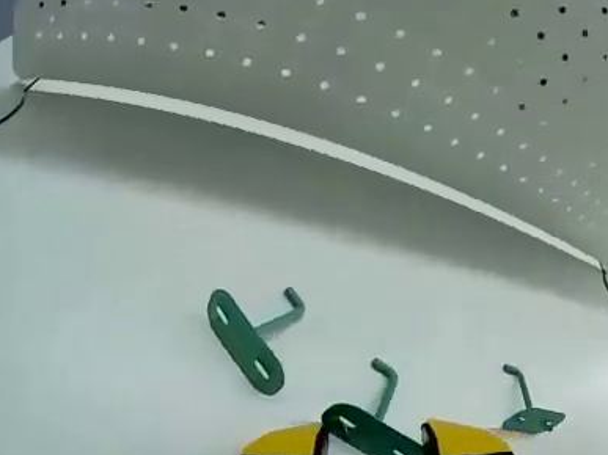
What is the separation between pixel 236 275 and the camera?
15.2cm

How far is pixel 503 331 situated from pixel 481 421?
0.229ft

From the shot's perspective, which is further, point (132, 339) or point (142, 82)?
point (142, 82)

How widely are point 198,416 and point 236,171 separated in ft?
0.448

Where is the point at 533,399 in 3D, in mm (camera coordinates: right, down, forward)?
(139, 105, 149)

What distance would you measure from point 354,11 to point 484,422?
0.785 feet

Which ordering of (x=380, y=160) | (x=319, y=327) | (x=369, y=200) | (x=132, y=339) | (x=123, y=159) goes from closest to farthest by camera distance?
1. (x=132, y=339)
2. (x=319, y=327)
3. (x=123, y=159)
4. (x=369, y=200)
5. (x=380, y=160)

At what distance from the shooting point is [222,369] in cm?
12.2

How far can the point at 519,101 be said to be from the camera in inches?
7.20

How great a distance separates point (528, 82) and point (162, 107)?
251mm

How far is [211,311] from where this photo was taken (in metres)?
0.127

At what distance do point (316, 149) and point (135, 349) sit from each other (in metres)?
0.175

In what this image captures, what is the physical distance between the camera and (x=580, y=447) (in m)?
0.128

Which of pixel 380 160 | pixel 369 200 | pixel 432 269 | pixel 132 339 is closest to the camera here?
pixel 132 339

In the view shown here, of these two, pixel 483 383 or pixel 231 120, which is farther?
pixel 231 120

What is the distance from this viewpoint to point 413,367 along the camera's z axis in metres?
0.145

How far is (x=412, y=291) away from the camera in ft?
0.586

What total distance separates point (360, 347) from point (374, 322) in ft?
0.056

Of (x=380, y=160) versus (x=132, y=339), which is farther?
(x=380, y=160)

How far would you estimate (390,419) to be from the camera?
124 mm

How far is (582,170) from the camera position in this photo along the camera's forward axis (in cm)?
21.1

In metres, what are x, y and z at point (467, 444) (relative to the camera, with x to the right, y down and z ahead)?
(0.045, 0.062, 0.072)

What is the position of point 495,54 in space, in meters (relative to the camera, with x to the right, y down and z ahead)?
(0.112, -0.115, 0.163)
